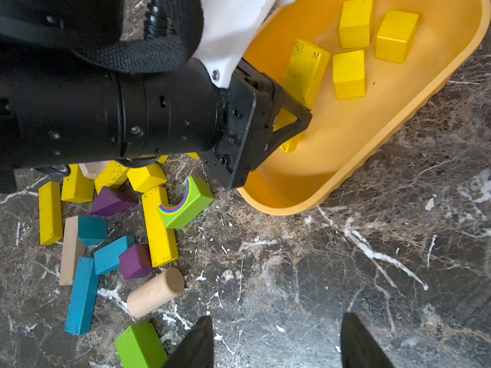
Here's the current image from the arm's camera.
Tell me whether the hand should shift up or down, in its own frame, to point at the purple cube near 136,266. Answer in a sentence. Move the gripper down.
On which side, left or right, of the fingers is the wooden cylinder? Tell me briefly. Looks like left.
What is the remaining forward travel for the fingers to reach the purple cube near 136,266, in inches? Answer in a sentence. The purple cube near 136,266 is 6.4 in ahead.
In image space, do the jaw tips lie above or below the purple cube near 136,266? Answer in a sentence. In the picture, the jaw tips are below the purple cube near 136,266.
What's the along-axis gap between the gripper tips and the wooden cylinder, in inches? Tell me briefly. The wooden cylinder: 5.4 in.
